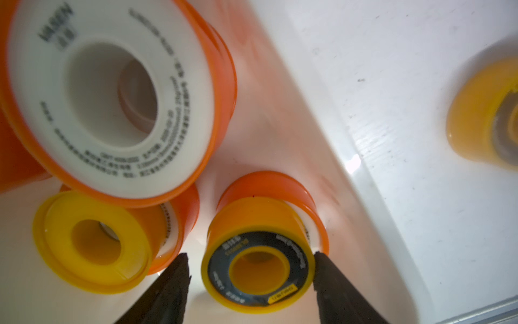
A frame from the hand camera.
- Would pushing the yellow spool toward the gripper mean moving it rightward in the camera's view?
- Yes.
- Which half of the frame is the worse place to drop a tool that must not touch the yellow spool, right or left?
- Left.
